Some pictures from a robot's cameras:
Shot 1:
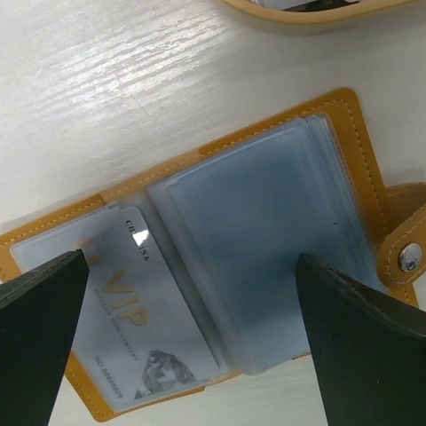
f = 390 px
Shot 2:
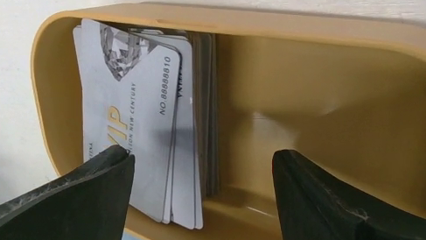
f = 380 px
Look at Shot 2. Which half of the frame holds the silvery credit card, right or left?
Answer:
Left
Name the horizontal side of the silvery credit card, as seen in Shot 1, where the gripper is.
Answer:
Right
